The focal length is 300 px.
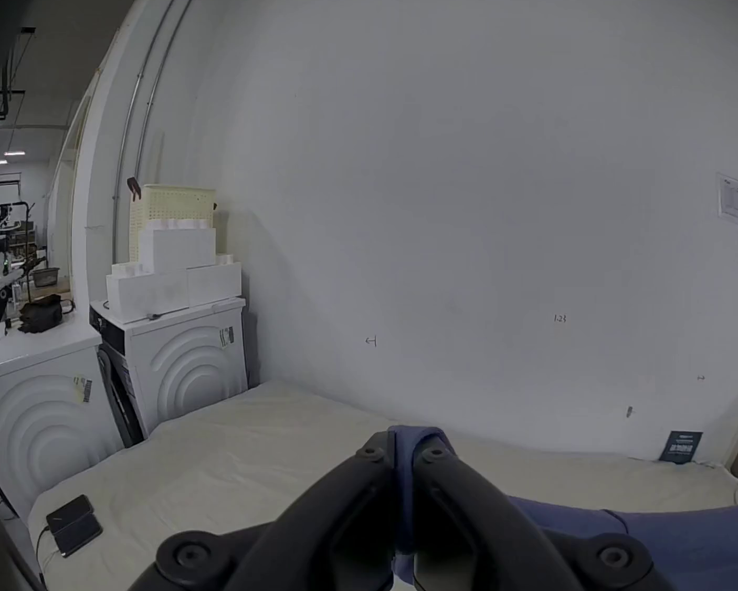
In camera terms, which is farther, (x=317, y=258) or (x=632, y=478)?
(x=317, y=258)

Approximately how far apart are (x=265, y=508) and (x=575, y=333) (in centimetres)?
100.3

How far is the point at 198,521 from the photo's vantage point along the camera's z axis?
0.49m

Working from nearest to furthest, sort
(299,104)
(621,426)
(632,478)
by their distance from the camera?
(632,478) < (621,426) < (299,104)

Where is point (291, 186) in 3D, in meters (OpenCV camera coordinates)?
(-0.338, -0.462, 1.202)

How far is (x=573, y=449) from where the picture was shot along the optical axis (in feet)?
2.58

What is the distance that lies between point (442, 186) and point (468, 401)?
743mm

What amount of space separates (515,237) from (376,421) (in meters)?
0.78

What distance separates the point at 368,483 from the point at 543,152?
39.05 inches

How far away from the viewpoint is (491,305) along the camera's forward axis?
892 millimetres

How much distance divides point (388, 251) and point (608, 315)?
77.1cm

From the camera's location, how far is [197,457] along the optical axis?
2.316ft

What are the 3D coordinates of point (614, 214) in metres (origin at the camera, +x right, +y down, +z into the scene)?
(0.730, -0.257, 0.669)

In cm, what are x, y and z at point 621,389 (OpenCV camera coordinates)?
(82.1, 30.9, 70.2)

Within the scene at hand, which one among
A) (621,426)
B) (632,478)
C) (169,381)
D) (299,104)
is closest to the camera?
(632,478)

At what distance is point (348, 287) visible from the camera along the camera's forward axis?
1.13 meters

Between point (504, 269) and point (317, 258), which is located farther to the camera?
point (317, 258)

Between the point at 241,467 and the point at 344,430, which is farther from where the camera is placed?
the point at 344,430

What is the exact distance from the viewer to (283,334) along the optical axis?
1.33m

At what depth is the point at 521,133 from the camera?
0.77 meters

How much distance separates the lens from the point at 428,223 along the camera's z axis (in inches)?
37.58

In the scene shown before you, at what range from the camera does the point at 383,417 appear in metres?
1.06

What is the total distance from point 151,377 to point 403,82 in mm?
1389
